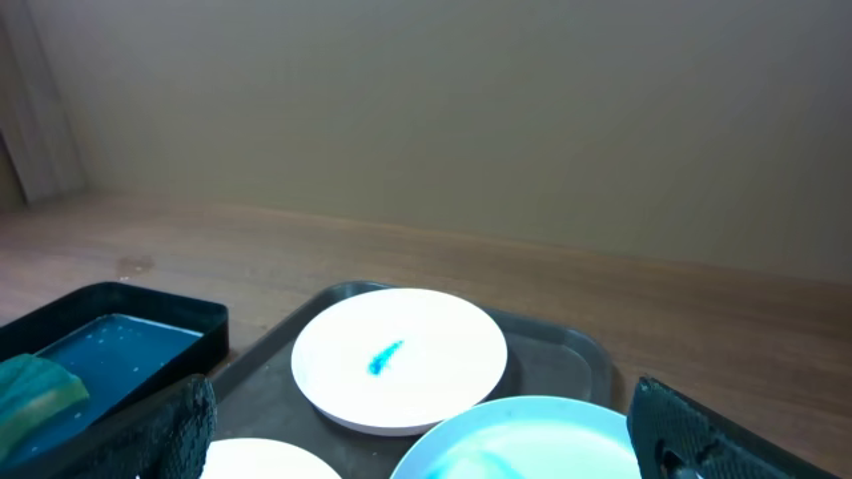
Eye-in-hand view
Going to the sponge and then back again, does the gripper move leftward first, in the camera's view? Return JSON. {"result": "yes"}
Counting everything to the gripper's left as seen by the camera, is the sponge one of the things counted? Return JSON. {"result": "yes"}
